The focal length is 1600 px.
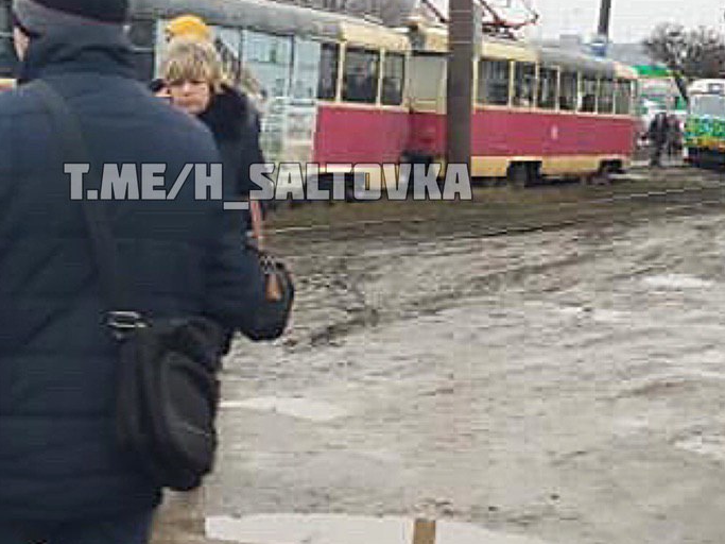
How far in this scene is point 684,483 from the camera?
23.7ft

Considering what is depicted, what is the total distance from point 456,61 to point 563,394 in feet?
48.3

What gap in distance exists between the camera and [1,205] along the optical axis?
301 centimetres

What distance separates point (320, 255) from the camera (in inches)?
629

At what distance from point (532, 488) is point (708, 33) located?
241 ft

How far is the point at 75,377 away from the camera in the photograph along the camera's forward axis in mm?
3069

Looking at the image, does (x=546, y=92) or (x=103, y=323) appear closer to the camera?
(x=103, y=323)

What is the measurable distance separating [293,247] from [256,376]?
7.56 meters

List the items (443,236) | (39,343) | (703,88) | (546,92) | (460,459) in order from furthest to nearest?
(703,88) > (546,92) > (443,236) > (460,459) > (39,343)

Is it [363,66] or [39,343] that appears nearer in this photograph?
[39,343]

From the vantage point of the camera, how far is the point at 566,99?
32.1m

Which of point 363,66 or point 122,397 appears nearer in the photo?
point 122,397

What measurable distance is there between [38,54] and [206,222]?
19.5 inches

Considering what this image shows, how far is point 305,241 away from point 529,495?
10.6 metres

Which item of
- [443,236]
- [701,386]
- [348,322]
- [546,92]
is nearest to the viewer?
[701,386]

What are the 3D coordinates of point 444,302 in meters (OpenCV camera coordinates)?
(0.66, 0.24, 13.03)

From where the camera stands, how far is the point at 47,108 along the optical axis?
3090 millimetres

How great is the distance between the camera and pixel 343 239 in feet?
58.8

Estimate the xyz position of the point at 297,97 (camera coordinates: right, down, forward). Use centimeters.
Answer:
(-87, -236, 2148)

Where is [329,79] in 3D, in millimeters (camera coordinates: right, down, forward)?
(-461, -2717, 22456)

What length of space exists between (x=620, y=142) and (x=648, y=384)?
27.0 meters

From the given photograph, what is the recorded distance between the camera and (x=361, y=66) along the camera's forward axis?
2339cm

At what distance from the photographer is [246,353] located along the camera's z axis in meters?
9.89
